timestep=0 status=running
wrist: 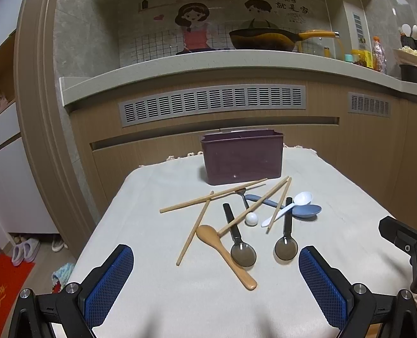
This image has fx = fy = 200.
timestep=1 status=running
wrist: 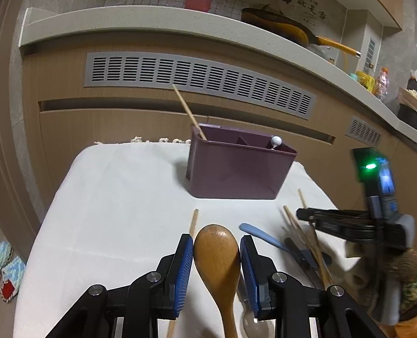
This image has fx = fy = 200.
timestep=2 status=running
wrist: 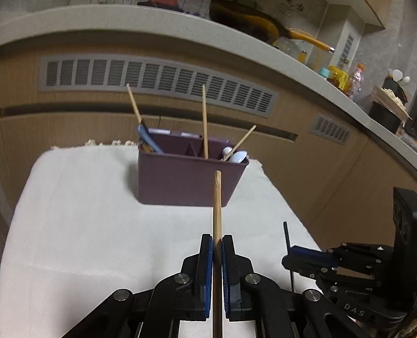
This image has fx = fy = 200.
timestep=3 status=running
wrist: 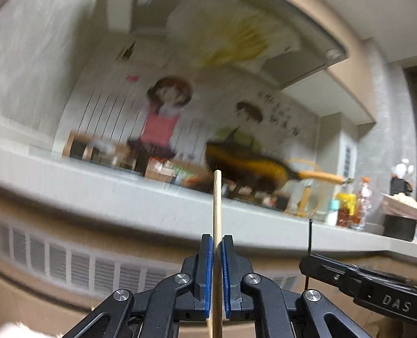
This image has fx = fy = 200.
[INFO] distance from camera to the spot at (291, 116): 1.055 metres
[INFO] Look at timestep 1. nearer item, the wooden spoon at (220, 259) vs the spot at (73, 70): The wooden spoon at (220, 259)
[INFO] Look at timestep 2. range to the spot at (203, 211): 0.356 metres
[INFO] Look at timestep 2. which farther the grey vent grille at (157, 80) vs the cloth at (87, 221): The grey vent grille
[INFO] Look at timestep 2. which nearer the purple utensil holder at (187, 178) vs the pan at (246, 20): The purple utensil holder
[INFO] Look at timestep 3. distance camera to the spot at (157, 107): 0.812 metres
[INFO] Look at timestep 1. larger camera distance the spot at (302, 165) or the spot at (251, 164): The spot at (302, 165)
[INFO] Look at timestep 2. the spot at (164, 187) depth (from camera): 0.312 metres
